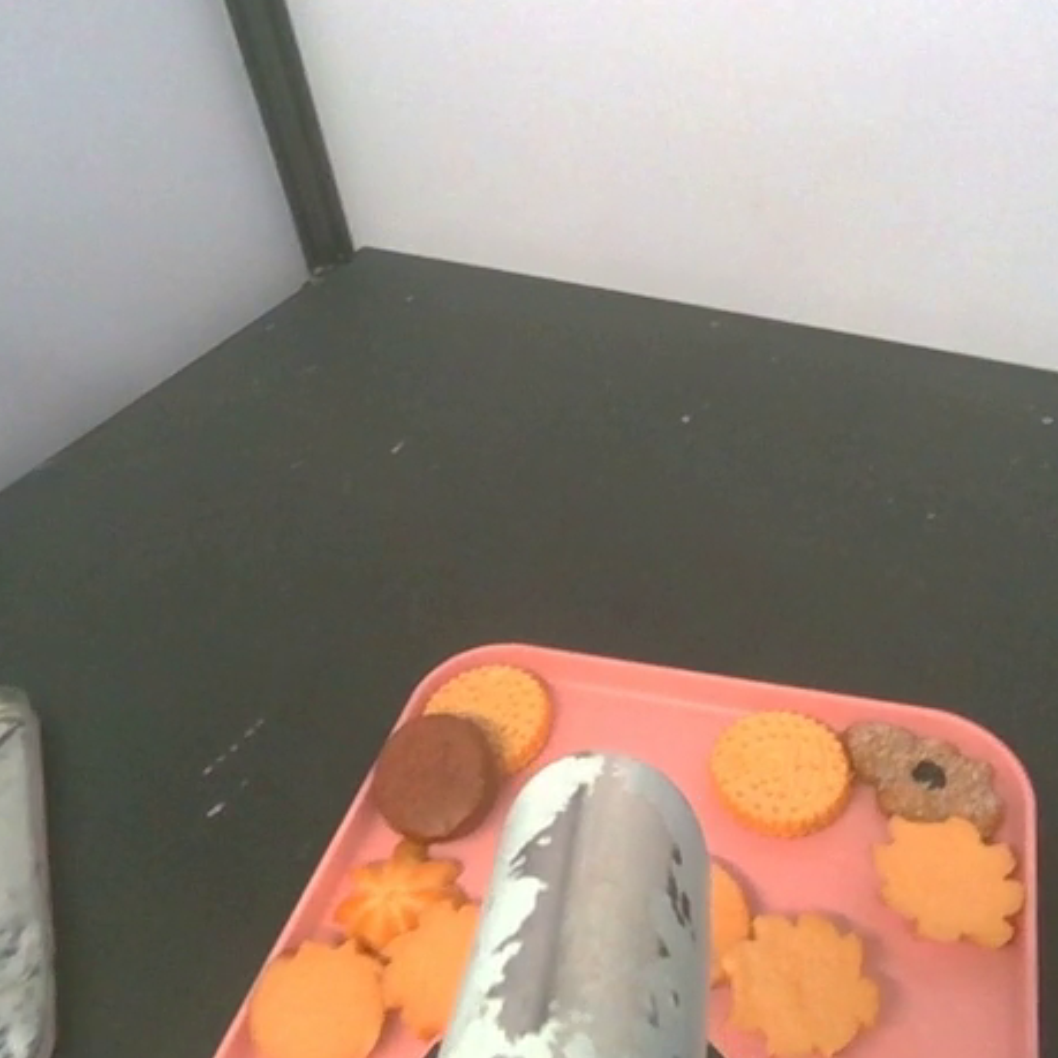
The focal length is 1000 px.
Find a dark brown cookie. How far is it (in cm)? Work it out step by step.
Pixel: (434, 777)
Opposite edges: (372, 779), (499, 779)
Apparent size = 499 − 372 = 127 px
Physical size ≈ 4.5 cm
Distance from the camera = focal length × physical size / apparent size = 1000 × 4.5 / 127 = 35.4 cm
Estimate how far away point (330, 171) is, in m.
0.745
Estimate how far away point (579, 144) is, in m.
0.615
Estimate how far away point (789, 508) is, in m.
0.457
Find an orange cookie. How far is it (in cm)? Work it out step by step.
Pixel: (780, 771)
Opposite edges: (711, 774), (851, 774)
Apparent size = 851 − 711 = 140 px
Physical size ≈ 4.6 cm
Distance from the camera = focal length × physical size / apparent size = 1000 × 4.6 / 140 = 32.9 cm
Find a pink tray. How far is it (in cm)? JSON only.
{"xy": [950, 1043], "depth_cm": 27.3}
